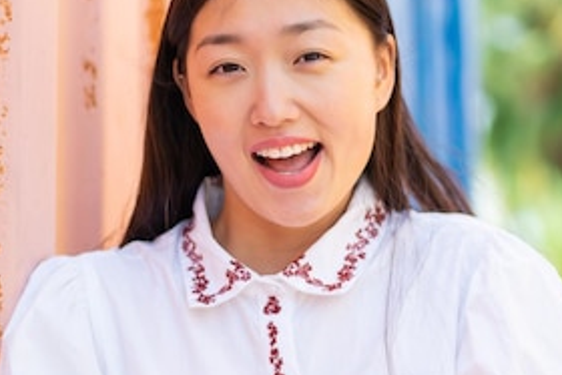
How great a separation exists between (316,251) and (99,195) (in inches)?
16.0

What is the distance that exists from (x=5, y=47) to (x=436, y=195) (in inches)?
22.7

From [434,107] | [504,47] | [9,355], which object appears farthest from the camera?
[504,47]

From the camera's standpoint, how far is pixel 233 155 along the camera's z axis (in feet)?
6.11

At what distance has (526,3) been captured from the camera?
998 inches

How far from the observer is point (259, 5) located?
1.85 meters

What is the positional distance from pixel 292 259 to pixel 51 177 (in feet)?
0.98

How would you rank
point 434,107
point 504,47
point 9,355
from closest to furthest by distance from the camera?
point 9,355, point 434,107, point 504,47

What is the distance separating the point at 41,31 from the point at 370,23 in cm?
38

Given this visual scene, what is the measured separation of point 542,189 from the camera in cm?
2592

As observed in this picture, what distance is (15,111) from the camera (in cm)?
189

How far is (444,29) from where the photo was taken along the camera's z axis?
7.76 meters

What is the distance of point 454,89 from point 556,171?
18.8 meters

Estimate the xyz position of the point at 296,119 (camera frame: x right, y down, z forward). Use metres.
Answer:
(0.02, -0.08, 1.83)

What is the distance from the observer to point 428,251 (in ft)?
6.24

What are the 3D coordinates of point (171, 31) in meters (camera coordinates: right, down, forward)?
(-0.13, -0.19, 1.99)

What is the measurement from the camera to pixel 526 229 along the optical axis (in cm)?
1660

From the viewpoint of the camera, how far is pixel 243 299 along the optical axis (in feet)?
6.20

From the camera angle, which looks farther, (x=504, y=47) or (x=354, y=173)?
(x=504, y=47)

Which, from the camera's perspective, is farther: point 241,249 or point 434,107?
point 434,107

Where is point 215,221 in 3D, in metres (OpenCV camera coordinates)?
(-0.08, 0.04, 2.04)

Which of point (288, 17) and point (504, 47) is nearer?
point (288, 17)

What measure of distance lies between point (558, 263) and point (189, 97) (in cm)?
1425
